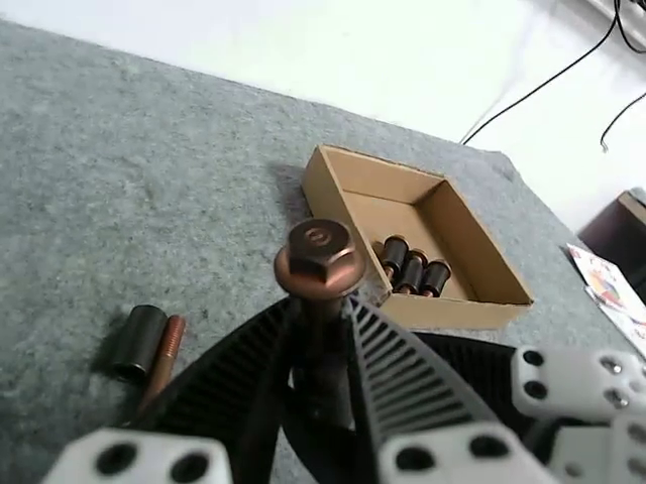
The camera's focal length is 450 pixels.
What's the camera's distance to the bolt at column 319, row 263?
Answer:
approximately 10 centimetres
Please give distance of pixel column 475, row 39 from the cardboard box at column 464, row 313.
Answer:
approximately 40 centimetres
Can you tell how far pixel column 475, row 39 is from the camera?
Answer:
approximately 57 centimetres
